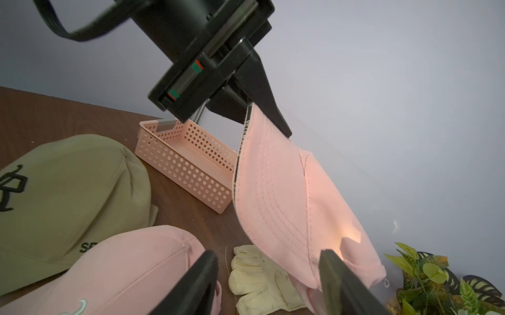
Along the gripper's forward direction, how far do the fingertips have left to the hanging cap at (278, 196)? Roughly 0.050 m.
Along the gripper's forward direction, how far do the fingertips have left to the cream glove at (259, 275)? Roughly 0.181 m.
